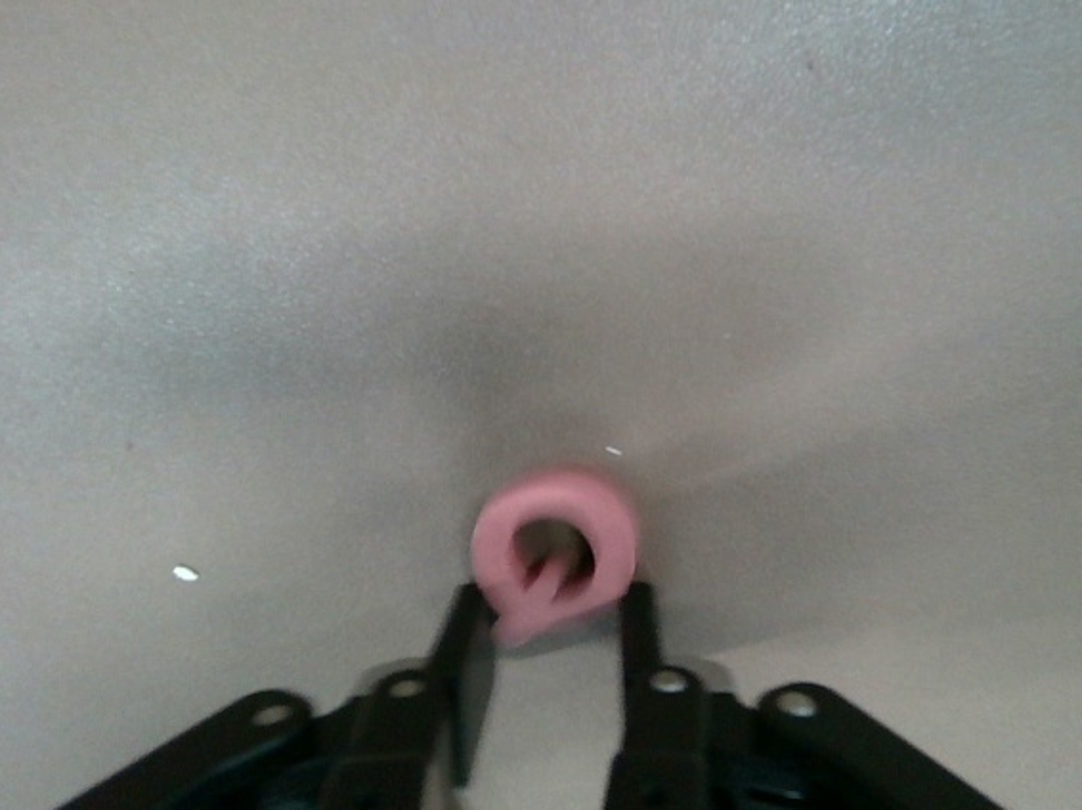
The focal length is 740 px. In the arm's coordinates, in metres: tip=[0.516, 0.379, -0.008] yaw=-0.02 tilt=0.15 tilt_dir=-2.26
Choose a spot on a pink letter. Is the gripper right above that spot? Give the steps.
Pink letter: at (551, 551)
Going straight down, the gripper lands at: (554, 623)
Offset right in the picture ≈ 0.001 m
Offset up in the picture ≈ 0.021 m
Picture right, in the arm's axes = (cos(yaw), sin(yaw)) = (cos(-0.02), sin(-0.02)) = (1.000, -0.020)
Picture up, in the arm's axes = (-sin(yaw), cos(yaw)) = (0.020, 1.000)
Move = offset right × picture right + offset up × picture up = 0.001 × (1.000, -0.020) + 0.021 × (0.020, 1.000) = (0.001, 0.021) m
Target = tip + move = (0.516, 0.379) + (0.001, 0.021) = (0.517, 0.400) m
Distance to move = √(0.001² + 0.021²) = 0.021 m
Lined up (within 0.02 m)? 0.021 ≥ 0.02, so no
